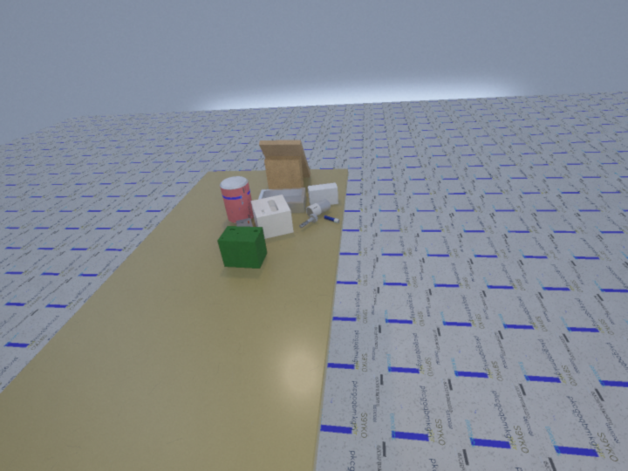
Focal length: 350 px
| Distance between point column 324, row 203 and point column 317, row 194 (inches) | 1.8 inches |
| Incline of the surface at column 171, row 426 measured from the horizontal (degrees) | 0 deg |
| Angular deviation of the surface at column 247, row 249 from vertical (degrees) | 0 deg |
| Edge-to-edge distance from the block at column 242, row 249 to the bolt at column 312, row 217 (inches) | 4.6 inches |
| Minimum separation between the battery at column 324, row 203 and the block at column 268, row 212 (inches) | 2.1 inches |
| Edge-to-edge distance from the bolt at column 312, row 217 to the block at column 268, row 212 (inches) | 0.7 inches |
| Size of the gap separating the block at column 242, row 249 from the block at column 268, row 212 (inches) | 2.1 inches |
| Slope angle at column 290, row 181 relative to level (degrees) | 90 deg |
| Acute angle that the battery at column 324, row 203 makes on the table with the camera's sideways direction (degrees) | 40 deg |
